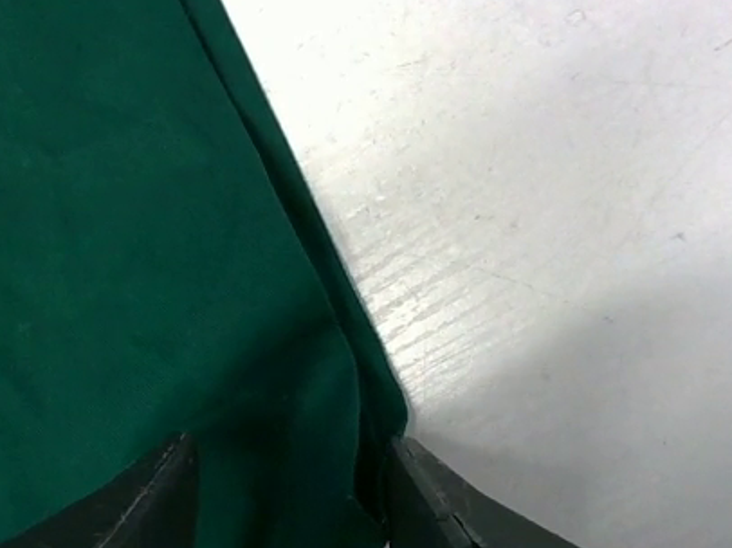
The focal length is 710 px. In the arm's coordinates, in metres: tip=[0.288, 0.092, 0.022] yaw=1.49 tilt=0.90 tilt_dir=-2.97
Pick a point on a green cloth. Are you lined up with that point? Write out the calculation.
Green cloth: at (26, 247)
Going straight down, the gripper lands at: (303, 431)
Offset right in the picture ≈ -0.077 m
Offset up in the picture ≈ 0.046 m
Picture right, in the arm's axes = (cos(yaw), sin(yaw)) = (cos(1.49), sin(1.49)) = (0.081, 0.997)
Picture up, in the arm's axes = (-sin(yaw), cos(yaw)) = (-0.997, 0.081)
Move = offset right · picture right + offset up · picture up = -0.077 · (0.081, 0.997) + 0.046 · (-0.997, 0.081) = (-0.052, -0.073) m
Goal = tip + move = (0.288, 0.092) + (-0.052, -0.073) = (0.236, 0.019) m
Length of the move = √((-0.052)² + (-0.073)²) = 0.090 m
Lined up (within 0.02 m)? 0.090 ≥ 0.02, so no
